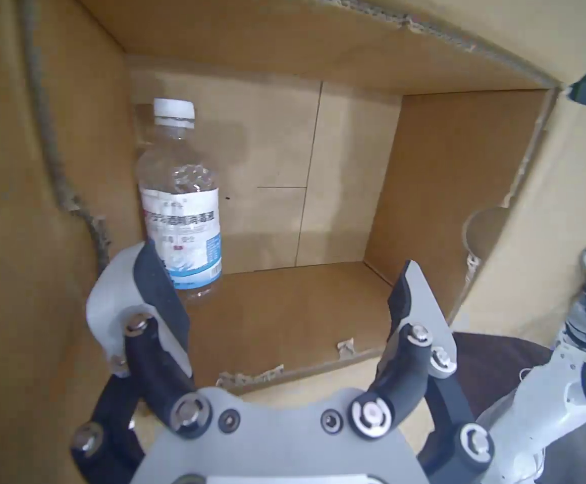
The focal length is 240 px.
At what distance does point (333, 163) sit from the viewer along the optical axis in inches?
11.34

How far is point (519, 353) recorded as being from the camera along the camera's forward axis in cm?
66.5

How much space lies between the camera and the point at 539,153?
6.86 inches

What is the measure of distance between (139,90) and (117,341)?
21.0 cm

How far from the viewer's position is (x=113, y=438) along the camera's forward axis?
5.9cm

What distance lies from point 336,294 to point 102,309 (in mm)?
247

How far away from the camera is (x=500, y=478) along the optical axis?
0.394 m

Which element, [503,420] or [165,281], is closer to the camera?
[165,281]

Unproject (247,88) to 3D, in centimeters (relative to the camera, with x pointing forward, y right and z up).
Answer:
(22.3, -4.3, 14.2)

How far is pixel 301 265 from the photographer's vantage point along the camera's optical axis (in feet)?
1.088

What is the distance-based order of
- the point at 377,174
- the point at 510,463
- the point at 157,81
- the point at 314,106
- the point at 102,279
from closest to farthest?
the point at 102,279, the point at 157,81, the point at 314,106, the point at 377,174, the point at 510,463

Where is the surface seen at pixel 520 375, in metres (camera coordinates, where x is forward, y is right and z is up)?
(0.619, 0.625, -0.364)

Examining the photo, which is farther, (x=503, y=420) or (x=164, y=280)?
(x=503, y=420)

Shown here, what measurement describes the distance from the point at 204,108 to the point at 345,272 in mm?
256

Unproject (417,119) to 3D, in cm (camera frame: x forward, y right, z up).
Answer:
(27.0, 13.8, 13.6)

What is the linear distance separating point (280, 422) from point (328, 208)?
10.84 inches

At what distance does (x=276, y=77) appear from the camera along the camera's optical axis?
227 mm

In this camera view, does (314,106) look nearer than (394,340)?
No

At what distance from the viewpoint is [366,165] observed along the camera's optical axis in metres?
0.305

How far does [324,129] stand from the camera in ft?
0.879

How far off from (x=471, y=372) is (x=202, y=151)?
89.5 cm

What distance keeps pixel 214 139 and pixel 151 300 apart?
0.626 feet

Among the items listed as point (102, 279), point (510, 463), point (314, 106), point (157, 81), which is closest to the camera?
point (102, 279)
